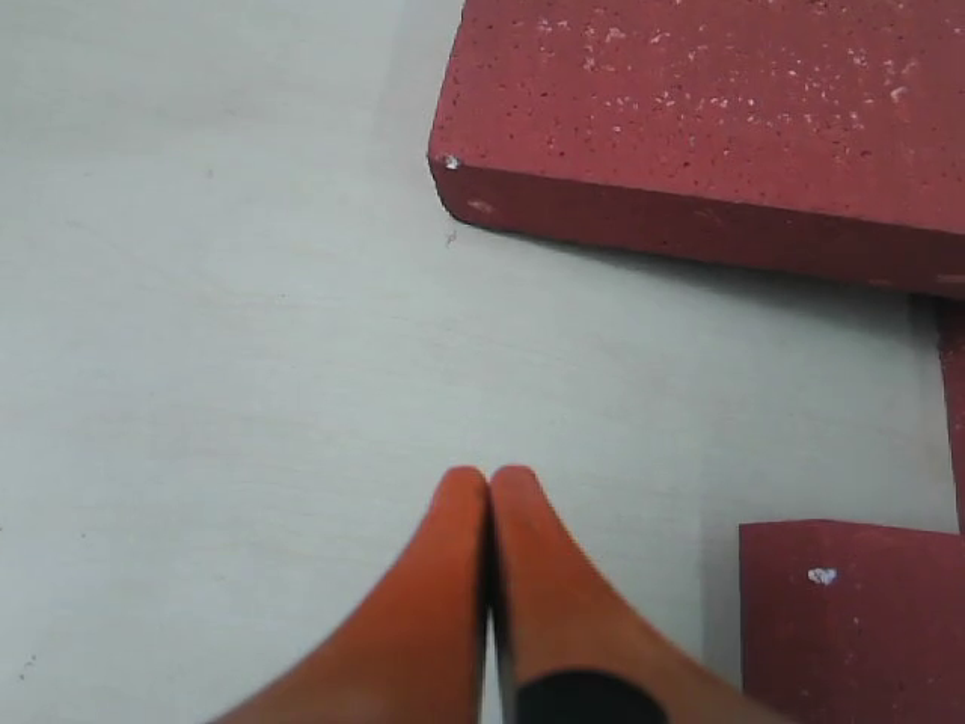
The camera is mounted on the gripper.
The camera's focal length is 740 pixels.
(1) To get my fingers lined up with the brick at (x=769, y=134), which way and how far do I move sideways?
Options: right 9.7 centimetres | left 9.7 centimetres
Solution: right 9.7 centimetres
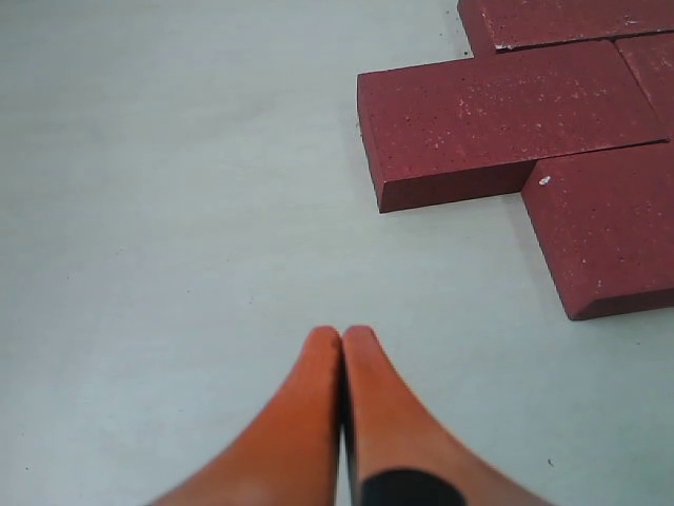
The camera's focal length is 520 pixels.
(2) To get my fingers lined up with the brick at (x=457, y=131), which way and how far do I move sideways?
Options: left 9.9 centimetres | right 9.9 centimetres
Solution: right 9.9 centimetres
